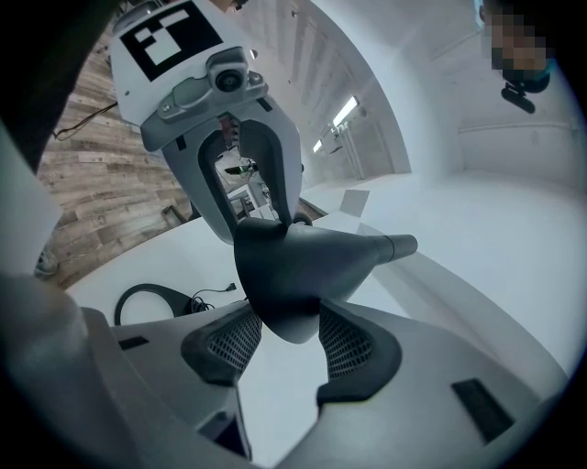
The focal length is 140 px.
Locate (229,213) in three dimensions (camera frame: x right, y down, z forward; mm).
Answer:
(-52, -16, 107)

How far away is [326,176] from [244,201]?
5.105 m

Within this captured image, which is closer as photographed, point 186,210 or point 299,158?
point 299,158

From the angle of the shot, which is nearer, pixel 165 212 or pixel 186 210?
pixel 165 212

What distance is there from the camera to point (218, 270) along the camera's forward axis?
42.6 cm

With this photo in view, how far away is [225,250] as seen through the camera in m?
0.461

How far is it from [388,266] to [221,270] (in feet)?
2.610

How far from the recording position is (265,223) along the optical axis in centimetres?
12.1

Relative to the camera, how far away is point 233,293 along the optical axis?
1.463 feet

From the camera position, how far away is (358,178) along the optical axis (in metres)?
2.964

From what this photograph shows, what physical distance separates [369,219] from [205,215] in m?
1.009

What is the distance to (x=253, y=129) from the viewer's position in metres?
0.094

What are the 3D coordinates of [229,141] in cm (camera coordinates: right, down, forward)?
(-5.7, -8.3, 10.7)

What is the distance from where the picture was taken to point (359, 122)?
7.331 feet

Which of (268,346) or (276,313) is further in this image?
(268,346)

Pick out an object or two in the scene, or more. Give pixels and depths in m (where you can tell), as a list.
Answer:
- cable [197,306]
- cone [302,265]: 0.113 m

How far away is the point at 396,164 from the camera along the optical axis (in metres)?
1.033

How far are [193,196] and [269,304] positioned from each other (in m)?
0.104
